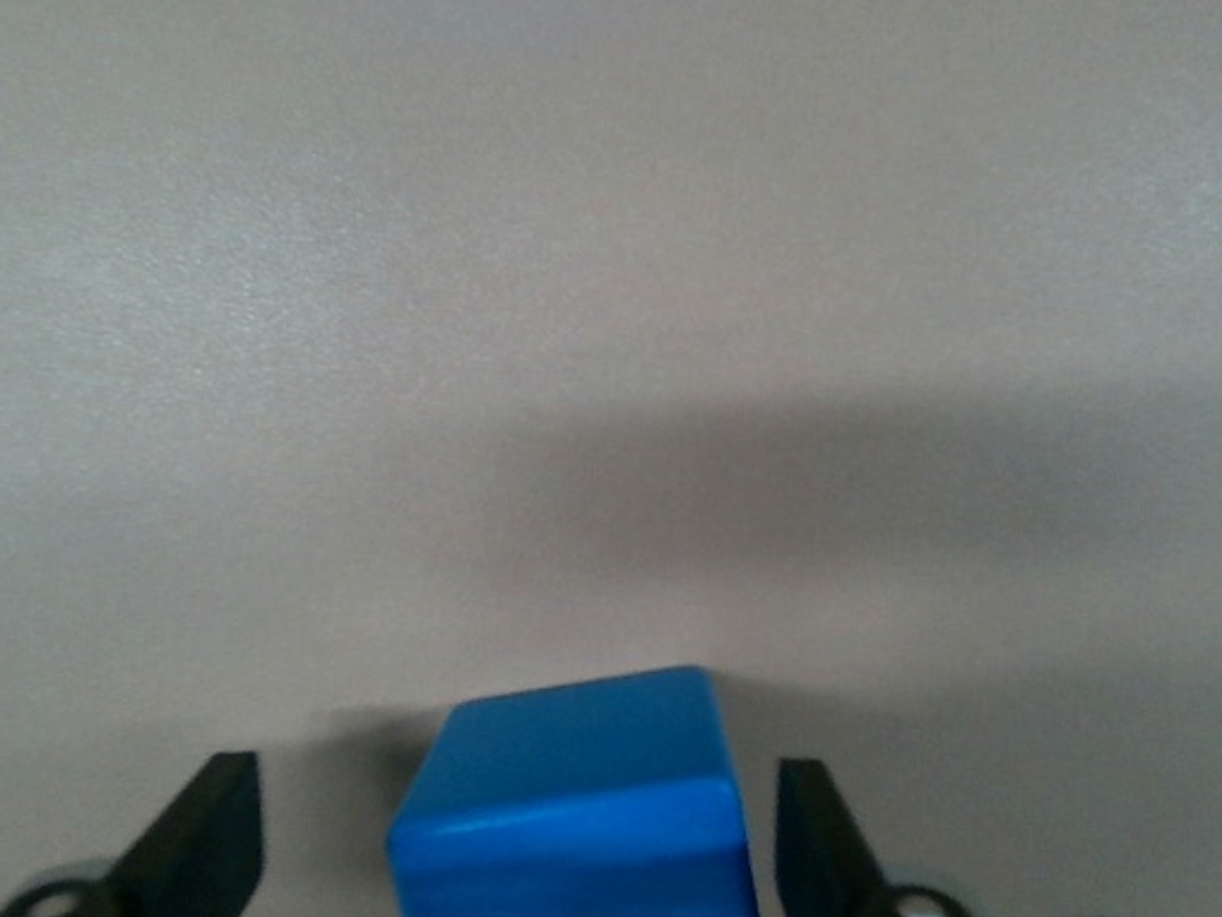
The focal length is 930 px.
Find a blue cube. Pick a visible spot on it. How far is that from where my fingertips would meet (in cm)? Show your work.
Where the fingertips would meet: pixel (529, 785), depth: about 16.4 cm
Blue cube: pixel (566, 841), depth: about 12.6 cm
Ahead = object depth - fingertip depth = 12.6 - 16.4 = -3.8 cm
Right of the fingertips: about 0.8 cm
Down from the fingertips: about -0.6 cm
Straight-line distance = sqrt(ahead^2 + right^2 + down^2) = sqrt((-3.8)^2 + 0.8^2 + (-0.6)^2) = 3.9 cm
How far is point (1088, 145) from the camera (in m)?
0.163
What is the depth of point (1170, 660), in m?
0.169
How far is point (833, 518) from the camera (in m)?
0.170
